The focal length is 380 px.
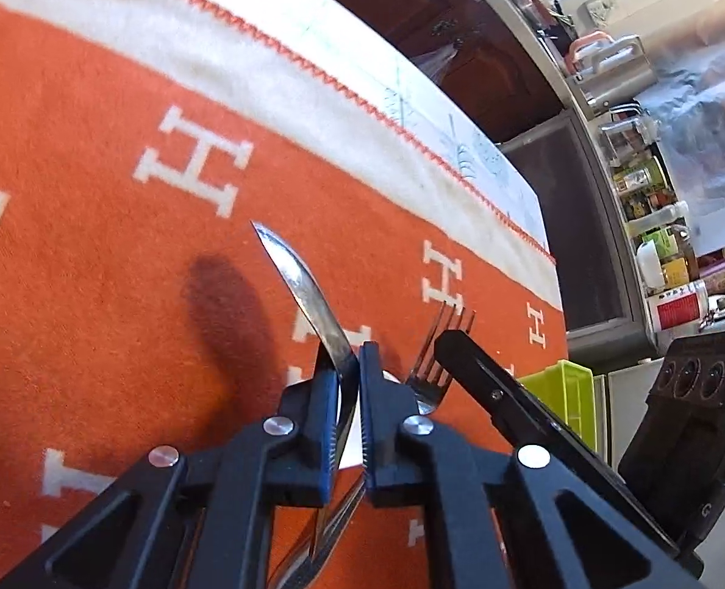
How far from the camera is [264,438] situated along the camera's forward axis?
7.4cm

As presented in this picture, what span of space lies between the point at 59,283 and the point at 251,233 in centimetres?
7.8

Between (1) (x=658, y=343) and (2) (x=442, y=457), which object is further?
(1) (x=658, y=343)

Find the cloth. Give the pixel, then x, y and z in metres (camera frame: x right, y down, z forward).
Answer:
(522, 314), at (0.145, 0.021, 0.319)

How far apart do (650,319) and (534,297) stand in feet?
1.683

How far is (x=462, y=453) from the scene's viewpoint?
0.228 ft

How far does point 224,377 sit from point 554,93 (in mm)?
1030

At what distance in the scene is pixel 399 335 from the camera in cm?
19.1

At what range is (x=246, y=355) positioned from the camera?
5.11 inches

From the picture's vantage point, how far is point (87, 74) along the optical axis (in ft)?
0.323

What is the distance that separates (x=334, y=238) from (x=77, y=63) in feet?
0.470

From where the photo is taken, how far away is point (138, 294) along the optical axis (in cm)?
10.6

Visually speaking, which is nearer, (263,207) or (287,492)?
(287,492)

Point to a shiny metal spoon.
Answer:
[308,288]

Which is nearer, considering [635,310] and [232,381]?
[232,381]

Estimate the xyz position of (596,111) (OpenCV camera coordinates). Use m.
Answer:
(0.723, -0.528, 0.881)

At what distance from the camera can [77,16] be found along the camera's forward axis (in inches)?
3.66

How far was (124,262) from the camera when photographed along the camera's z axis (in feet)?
0.342

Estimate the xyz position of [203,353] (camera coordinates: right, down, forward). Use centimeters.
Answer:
(-5.3, 2.1, 11.8)
